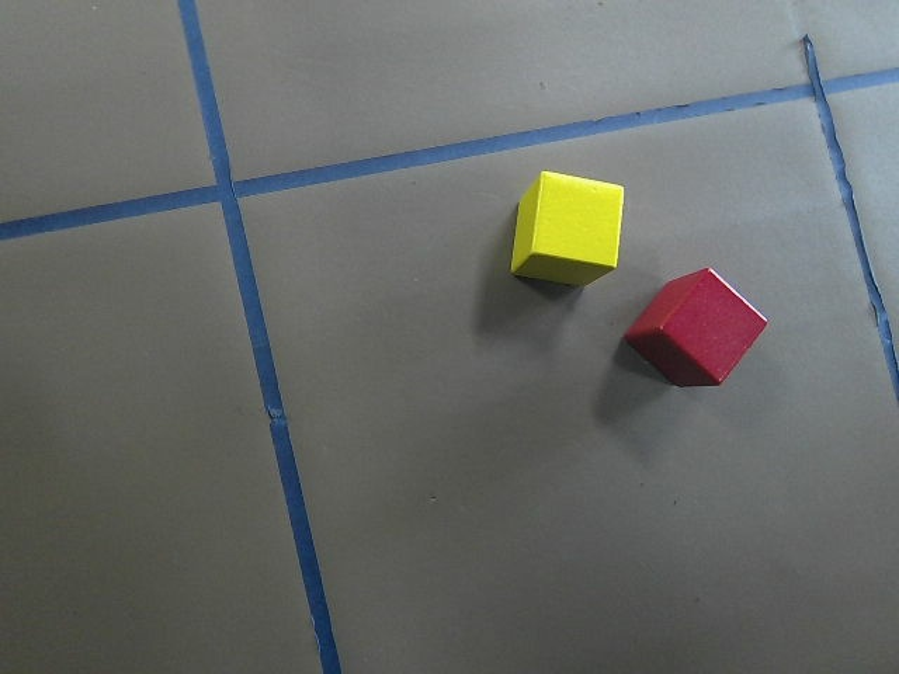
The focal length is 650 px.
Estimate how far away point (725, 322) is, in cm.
36.8
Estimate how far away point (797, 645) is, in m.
0.41
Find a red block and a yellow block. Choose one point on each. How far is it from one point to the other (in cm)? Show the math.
Red block: at (698, 327), depth ~ 36.6 cm
Yellow block: at (569, 226), depth ~ 36.1 cm
Offset across the image ~ 9.2 cm
Depth offset = 36.6 - 36.1 = 0.5 cm
Total distance = sqrt(offset across the image**2 + depth offset**2) = sqrt(9.2**2 + 0.5**2) = 9.2 cm
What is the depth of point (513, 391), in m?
0.40
